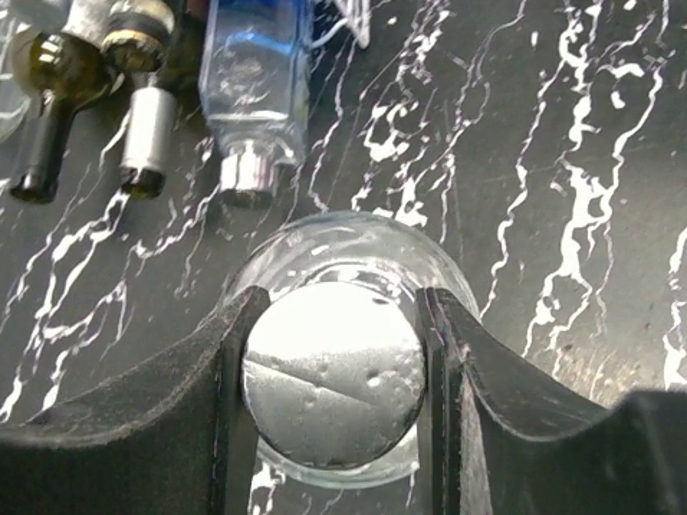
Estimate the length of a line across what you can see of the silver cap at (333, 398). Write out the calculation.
Actual span ≈ 3.4 cm
Edge pixels: (333, 282), (333, 469)
Apparent span = 469 − 282 = 187 px
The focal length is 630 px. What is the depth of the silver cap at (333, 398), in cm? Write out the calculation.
Depth = focal length × actual span ÷ apparent span = 630 × 3.4 ÷ 187 = 11.5 cm
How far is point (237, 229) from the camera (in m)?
0.413
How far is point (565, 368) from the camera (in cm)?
31.2
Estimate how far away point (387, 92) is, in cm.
41.3
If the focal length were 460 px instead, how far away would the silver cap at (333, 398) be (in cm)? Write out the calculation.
Depth = focal length × actual span ÷ apparent span = 460 × 3.4 ÷ 187 = 8.4 cm
